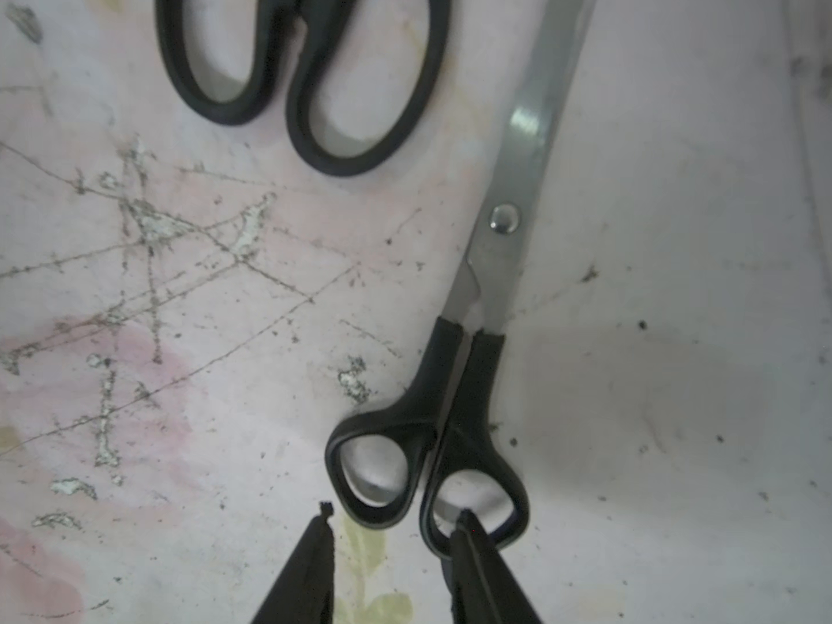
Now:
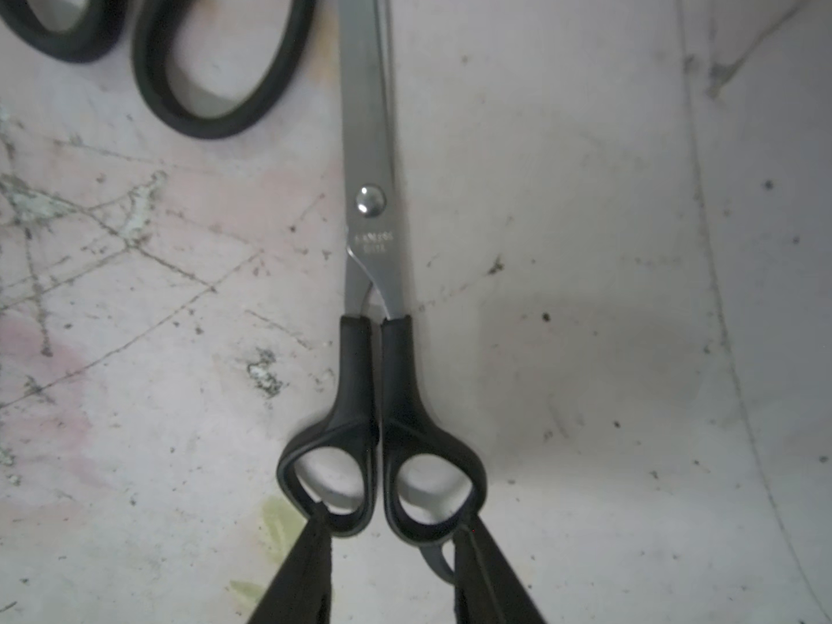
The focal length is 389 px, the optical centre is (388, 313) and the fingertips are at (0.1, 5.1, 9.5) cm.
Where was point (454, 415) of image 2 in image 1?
[534, 427]
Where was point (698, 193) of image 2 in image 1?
[809, 195]
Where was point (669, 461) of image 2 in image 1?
[774, 482]
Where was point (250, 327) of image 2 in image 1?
[343, 336]
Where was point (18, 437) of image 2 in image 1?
[125, 440]
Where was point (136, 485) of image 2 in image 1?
[226, 489]
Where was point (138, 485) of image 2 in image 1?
[228, 489]
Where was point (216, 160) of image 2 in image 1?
[321, 180]
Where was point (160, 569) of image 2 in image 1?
[242, 575]
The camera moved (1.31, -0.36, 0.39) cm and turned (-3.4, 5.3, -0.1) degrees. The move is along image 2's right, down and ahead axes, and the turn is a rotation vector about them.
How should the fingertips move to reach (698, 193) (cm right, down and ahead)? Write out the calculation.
Same point in image 1: (809, 195)
Lens distortion: small
Corrected for the turn = (809, 195) rotated by (3.4, -5.3, 0.1) degrees = (745, 182)
Parallax in x = 745 − 698 = 47 px
Pixels from centre = 745 − 388 = 357 px
Depth = (focal length × move right − pixels from centre × move ahead) ÷ parallax = (389 × 1.31 − 357 × 0.39) ÷ 47 = (509.59 − 139.23) ÷ 47 = 370.36 ÷ 47 = 7.9 cm
Right of the camera = (x − centre x) × depth ÷ focal length = (698 − 388) × 7.9 ÷ 389 = 6.3 cm
Down from the camera = (y − centre y) × depth ÷ focal length = (193 − 313) × 7.9 ÷ 389 = -2.4 cm
From the fingertips = (right, down, depth) − fingertips = (6.3, -2.4, 7.9) − (0.1, 5.1, 9.5) = (6.2, -7.5, -1.6) cm
Between the fingers? no
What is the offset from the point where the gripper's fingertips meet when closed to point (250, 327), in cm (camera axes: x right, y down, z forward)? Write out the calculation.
Same point in image 1: (343, 336)
Lens distortion: small
Corrected for the turn = (343, 336) rotated by (3.4, -5.3, 0.1) degrees = (306, 313)
Parallax in x = 306 − 250 = 56 px
Pixels from centre = 306 − 388 = -82 px
Depth = (focal length × move right − pixels from centre × move ahead) ÷ parallax = (389 × 1.31 − (-82) × 0.39) ÷ 56 = (509.59 − (-31.98)) ÷ 56 = 541.57 ÷ 56 = 9.7 cm
Right of the camera = (x − centre x) × depth ÷ focal length = (250 − 388) × 9.7 ÷ 389 = -3.4 cm
Down from the camera = (y − centre y) × depth ÷ focal length = (327 − 313) × 9.7 ÷ 389 = 0.3 cm
From the fingertips = (right, down, depth) − fingertips = (-3.4, 0.3, 9.7) − (0.1, 5.1, 9.5) = (-3.5, -4.8, 0.2) cm
Between the fingers? no
